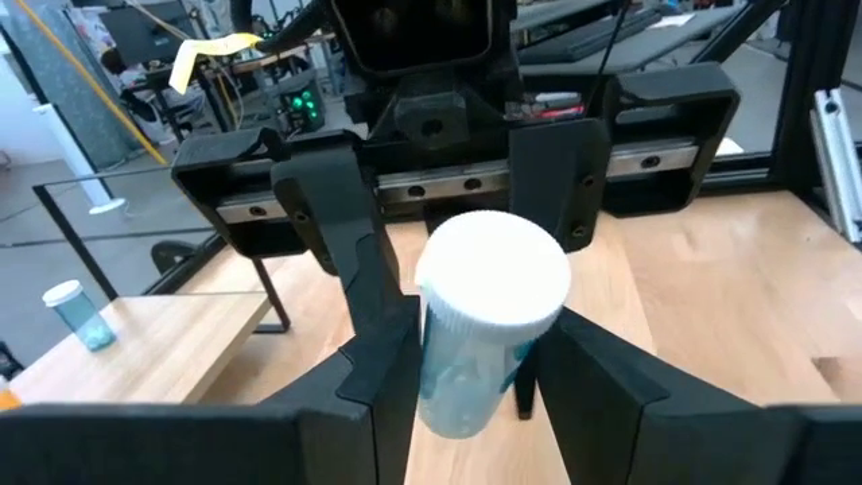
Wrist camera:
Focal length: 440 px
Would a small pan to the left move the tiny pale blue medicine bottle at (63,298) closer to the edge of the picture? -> no
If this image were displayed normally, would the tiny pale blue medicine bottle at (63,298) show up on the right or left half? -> left
